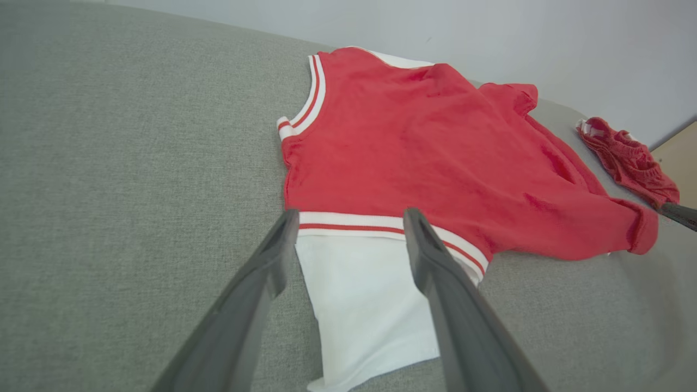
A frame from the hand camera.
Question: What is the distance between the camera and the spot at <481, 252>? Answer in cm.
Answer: 19.6 cm.

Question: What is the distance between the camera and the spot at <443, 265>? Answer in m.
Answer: 0.074 m.

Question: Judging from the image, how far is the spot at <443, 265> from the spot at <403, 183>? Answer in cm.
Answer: 15.0 cm.

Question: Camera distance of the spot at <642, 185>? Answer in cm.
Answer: 36.5 cm.

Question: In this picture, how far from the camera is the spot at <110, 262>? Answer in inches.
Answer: 5.4 in.

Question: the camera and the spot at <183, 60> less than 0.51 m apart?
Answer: Yes.

